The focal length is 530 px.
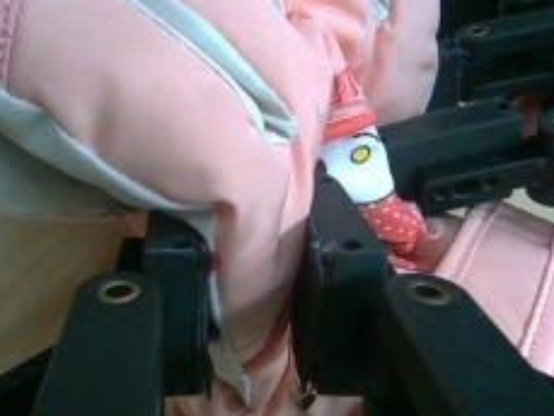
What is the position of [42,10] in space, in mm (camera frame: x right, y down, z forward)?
(-31, -26, 66)

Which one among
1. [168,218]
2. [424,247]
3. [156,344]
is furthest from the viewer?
[424,247]

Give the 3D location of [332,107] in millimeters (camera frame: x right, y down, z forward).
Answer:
(9, -18, 94)

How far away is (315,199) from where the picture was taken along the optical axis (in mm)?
91

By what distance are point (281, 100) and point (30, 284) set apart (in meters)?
0.116

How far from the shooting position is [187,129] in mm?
73

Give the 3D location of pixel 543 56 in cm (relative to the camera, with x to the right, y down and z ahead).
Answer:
(6.8, -4.0, 14.7)

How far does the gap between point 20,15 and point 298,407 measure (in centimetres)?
7.7

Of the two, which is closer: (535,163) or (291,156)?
(291,156)

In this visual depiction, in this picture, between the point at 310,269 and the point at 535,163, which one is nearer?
the point at 310,269

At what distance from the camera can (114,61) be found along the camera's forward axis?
69 mm

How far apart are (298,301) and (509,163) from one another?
0.046 meters

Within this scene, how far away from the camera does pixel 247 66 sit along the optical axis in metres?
0.079

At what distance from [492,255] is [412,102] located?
0.103 feet

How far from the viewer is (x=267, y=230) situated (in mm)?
83

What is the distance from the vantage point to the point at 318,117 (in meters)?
0.086

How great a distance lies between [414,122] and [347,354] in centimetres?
4.7

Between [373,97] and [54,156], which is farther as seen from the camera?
[373,97]

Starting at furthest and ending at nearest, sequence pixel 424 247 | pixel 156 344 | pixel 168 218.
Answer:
pixel 424 247
pixel 168 218
pixel 156 344

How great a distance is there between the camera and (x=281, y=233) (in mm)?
86

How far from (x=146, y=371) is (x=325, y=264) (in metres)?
0.032

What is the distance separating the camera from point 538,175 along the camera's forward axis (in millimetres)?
109

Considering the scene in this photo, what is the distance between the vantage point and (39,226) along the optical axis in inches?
6.55
